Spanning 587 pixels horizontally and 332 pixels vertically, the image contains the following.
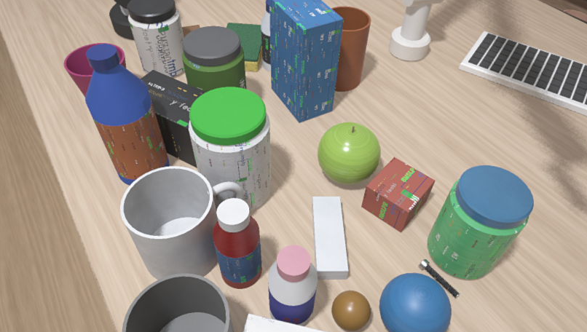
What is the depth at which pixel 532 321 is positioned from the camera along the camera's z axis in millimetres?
447

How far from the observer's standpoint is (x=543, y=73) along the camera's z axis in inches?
28.13

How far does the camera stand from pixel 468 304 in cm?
45.8

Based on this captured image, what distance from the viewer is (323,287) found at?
468mm

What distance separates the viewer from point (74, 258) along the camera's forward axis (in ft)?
4.38

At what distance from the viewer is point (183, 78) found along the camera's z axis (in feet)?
2.33

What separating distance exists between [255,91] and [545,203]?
44.9cm

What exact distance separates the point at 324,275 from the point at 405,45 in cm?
45.4

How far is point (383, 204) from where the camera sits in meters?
0.51

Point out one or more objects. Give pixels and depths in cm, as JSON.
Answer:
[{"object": "block", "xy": [329, 238], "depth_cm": 48.6}, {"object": "box", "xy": [304, 53], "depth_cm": 55.2}, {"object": "jar", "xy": [232, 143], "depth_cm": 43.6}]

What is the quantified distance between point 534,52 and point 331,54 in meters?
0.42

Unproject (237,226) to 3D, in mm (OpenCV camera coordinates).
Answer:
(-52, 55, 387)

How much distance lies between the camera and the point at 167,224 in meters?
0.51

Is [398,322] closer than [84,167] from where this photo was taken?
Yes

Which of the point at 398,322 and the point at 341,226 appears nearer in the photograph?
the point at 398,322

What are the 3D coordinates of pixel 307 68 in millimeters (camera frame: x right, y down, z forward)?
(19, -132, 574)

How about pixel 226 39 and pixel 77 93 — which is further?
pixel 77 93

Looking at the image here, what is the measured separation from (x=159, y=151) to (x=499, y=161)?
467 mm
